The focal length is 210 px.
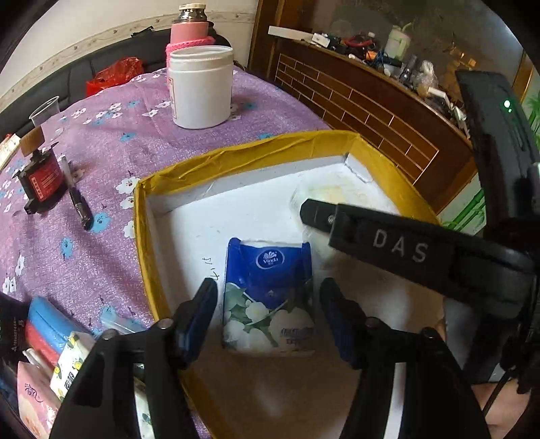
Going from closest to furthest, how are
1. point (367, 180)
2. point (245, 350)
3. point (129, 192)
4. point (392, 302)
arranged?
1. point (245, 350)
2. point (392, 302)
3. point (129, 192)
4. point (367, 180)

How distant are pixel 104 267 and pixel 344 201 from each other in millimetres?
227

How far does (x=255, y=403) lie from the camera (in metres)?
0.099

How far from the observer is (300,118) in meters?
0.274

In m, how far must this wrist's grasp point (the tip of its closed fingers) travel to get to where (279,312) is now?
0.025

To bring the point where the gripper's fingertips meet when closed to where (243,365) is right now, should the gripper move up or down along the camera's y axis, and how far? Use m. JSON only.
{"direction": "down", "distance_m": 0.055}

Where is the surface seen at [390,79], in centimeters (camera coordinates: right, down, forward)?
(42.7, -52.0, 50.0)

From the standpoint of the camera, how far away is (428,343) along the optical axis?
5.4cm

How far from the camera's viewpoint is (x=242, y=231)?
0.166 meters

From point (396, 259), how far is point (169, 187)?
0.509 ft

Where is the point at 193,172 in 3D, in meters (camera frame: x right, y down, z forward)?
(-0.060, -0.044, 0.153)

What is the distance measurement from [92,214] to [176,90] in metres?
0.171

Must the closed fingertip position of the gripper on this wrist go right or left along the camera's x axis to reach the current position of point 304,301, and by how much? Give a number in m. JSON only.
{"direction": "right", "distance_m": 0.021}

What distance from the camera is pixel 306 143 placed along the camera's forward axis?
190 mm

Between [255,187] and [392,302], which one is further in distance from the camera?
[255,187]

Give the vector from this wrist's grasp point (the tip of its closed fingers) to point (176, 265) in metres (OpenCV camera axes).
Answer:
(-0.069, -0.006, 0.012)

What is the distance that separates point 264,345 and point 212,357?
4.1cm

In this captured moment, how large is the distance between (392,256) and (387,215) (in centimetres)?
1.4

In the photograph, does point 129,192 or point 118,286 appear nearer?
point 118,286

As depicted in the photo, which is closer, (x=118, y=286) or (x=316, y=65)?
(x=118, y=286)

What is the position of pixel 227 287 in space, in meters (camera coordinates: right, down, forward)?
(-0.025, 0.035, 0.117)

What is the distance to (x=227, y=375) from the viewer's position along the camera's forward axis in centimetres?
10.8

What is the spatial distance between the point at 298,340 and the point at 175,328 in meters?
0.067

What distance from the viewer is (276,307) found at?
112 mm

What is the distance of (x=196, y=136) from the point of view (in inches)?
9.07

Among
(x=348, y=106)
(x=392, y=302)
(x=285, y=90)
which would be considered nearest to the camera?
(x=392, y=302)

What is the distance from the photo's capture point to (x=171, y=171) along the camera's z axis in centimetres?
14.0
